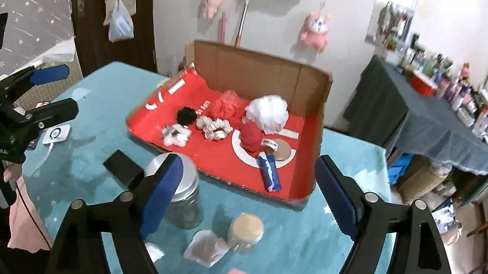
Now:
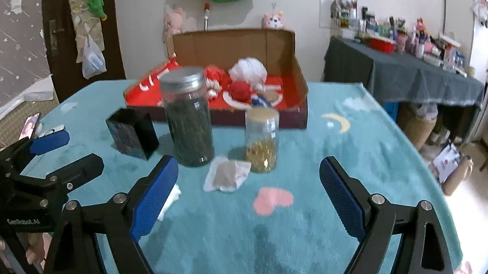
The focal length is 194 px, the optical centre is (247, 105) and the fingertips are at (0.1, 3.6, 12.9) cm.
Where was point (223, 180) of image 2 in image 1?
[201, 255]
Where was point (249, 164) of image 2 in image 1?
[228, 248]
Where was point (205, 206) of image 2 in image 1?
[181, 270]
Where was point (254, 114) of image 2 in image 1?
[238, 230]
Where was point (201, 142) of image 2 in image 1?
[190, 212]
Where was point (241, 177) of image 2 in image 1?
[217, 257]
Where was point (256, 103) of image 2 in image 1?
[263, 165]
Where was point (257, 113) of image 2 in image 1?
[241, 230]
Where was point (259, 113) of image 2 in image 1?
[244, 230]
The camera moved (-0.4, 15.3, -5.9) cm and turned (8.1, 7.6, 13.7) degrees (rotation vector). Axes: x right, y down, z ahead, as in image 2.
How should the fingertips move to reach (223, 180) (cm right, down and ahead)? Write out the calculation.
Same point in image 1: (201, 255)
Lens distortion: too large to triangulate
Depth ≈ 22.0 cm
Right of the camera ≈ -2.9 cm
Down from the camera ≈ 9.1 cm
Offset = (right, down, depth) − fingertips = (-2.9, 9.1, 22.0) − (0.1, 3.6, 12.9) = (-3.0, 5.5, 9.1) cm
Between the fingers? no
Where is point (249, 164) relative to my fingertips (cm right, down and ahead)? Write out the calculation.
Same point in image 1: (228, 248)
Lens distortion: too large to triangulate
Depth ≈ 23.6 cm
Right of the camera ≈ 0.2 cm
Down from the camera ≈ 7.4 cm
Offset = (right, down, depth) − fingertips = (0.2, 7.4, 23.6) − (0.1, 3.6, 12.9) = (0.1, 3.8, 10.7) cm
Between the fingers? no
